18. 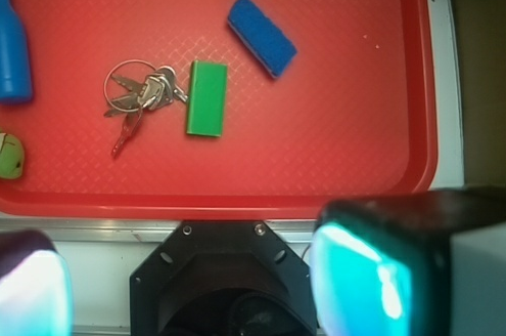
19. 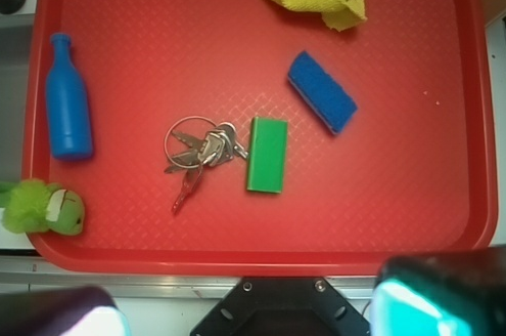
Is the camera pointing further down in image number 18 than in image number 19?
Yes.
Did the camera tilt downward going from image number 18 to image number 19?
No.
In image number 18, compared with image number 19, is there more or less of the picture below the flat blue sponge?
More.
